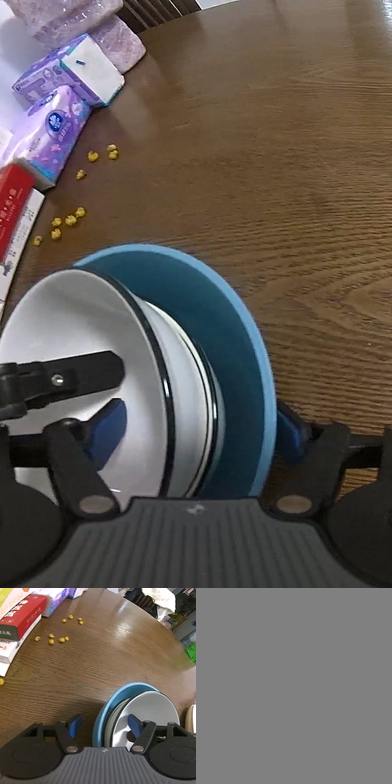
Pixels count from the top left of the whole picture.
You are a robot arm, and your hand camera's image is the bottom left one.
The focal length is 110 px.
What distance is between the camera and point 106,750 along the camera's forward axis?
58 mm

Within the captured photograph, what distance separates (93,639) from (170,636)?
59.4cm

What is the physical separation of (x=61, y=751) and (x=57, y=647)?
0.638 ft

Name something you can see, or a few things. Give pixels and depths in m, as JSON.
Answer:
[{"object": "white bowl", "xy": [148, 708], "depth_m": 0.151}, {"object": "blue bowl", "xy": [121, 692], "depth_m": 0.135}, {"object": "red box", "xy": [21, 618], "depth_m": 0.125}]

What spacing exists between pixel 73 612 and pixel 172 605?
4.537ft

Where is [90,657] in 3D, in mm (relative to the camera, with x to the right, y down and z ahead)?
(-16, -59, 226)

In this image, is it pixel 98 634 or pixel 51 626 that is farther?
pixel 98 634

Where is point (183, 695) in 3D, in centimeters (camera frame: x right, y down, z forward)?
(34.1, 3.5, 35.6)

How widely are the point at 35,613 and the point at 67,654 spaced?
0.362ft

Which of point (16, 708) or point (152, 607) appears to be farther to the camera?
point (152, 607)

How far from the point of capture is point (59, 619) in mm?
229

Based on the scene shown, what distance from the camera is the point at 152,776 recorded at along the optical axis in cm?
3.4

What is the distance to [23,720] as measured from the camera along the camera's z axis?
136 mm

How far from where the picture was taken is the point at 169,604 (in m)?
0.877

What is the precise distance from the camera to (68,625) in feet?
0.770

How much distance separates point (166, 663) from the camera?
1.208 feet

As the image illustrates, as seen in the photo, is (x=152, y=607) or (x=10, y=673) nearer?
(x=10, y=673)

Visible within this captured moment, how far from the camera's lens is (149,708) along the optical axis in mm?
150
